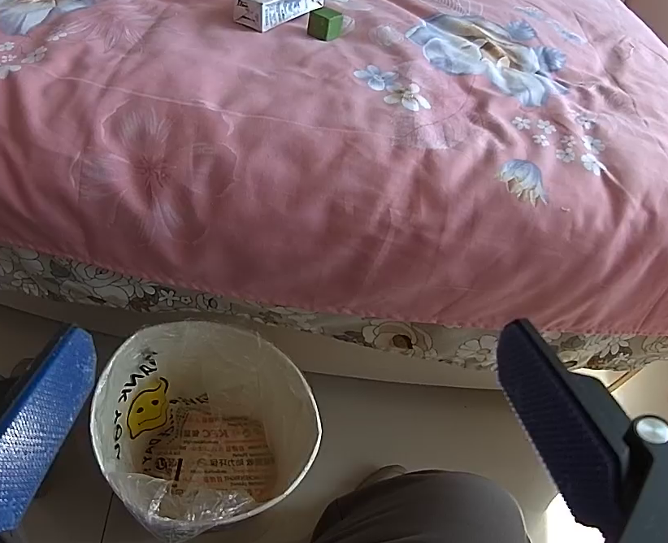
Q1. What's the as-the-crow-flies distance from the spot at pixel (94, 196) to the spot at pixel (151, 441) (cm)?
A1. Approximately 43.3 centimeters.

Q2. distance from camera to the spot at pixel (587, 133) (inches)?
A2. The spot at pixel (587, 133) sits about 19.6 inches away.

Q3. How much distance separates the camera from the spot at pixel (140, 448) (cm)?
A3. Looks like 65.6 centimeters.

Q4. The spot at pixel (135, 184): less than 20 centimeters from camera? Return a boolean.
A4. False

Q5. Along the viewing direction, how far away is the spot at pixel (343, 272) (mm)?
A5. The camera is 452 millimeters from the spot at pixel (343, 272).

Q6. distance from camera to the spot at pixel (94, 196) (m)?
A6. Approximately 0.410 meters.

